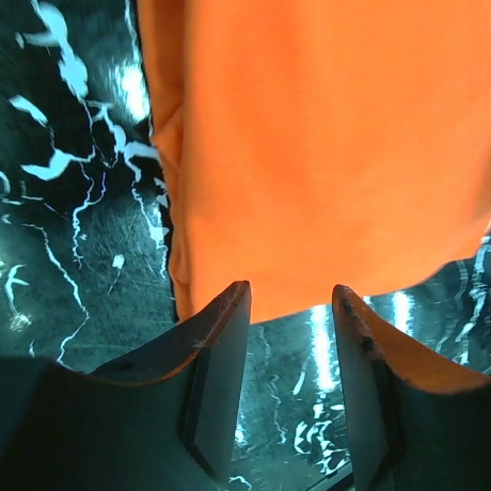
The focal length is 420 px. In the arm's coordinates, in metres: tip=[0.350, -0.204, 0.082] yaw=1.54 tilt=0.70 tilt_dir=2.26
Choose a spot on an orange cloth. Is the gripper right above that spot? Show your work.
Orange cloth: at (343, 122)
Spot straight below the gripper: (236, 245)
Gap right in the picture ≈ 0.045 m
Gap up in the picture ≈ 0.051 m
Picture right, in the arm's axes = (cos(yaw), sin(yaw)) = (cos(1.54), sin(1.54)) = (0.031, 1.000)
Picture up, in the arm's axes = (-sin(yaw), cos(yaw)) = (-1.000, 0.031)
Move = gap right × picture right + gap up × picture up = 0.045 × (0.031, 1.000) + 0.051 × (-1.000, 0.031) = (-0.050, 0.047) m
Goal = tip + move = (0.350, -0.204) + (-0.050, 0.047) = (0.300, -0.157) m
Distance to move = √((-0.050)² + 0.047²) = 0.069 m
Lined up (within 0.02 m)? 0.069 ≥ 0.02, so no
